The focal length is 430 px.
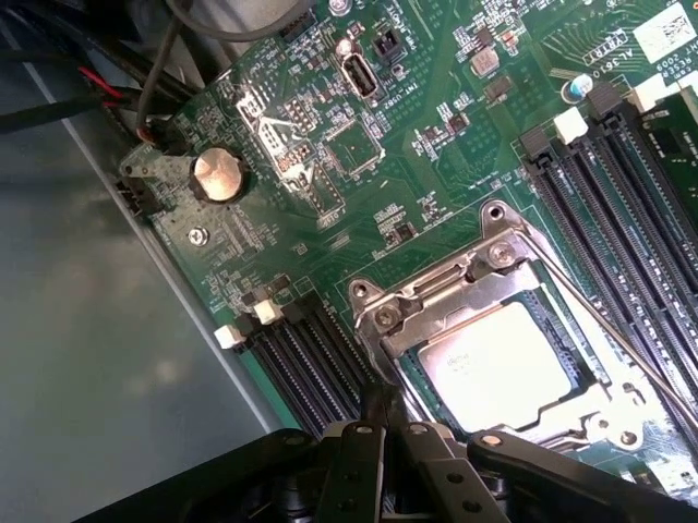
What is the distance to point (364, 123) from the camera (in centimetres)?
15.2

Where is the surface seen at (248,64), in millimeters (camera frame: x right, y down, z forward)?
(-37, -74, 157)

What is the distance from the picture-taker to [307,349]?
0.173 metres

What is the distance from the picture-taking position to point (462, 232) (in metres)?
0.153

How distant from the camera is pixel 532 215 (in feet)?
0.477

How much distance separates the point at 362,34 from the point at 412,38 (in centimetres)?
1.7

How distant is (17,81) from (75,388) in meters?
0.123

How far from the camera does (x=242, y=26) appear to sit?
16.8cm

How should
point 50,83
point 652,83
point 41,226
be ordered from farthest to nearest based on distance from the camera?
point 50,83
point 41,226
point 652,83

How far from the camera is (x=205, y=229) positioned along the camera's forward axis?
0.576 ft

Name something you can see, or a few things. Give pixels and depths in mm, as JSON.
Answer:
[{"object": "green motherboard", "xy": [436, 131], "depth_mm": 147}, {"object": "cpu", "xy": [496, 365], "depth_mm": 152}, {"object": "coin battery", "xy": [219, 175], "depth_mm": 164}]

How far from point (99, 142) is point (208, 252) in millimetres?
66

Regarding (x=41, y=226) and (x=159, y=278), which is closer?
(x=41, y=226)

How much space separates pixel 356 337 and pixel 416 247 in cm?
4.2

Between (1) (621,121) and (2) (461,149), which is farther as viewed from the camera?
(2) (461,149)

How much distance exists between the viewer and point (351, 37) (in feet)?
0.481

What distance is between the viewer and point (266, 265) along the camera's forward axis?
0.568 feet

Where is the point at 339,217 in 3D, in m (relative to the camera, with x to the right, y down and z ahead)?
(-0.003, -0.018, 0.162)
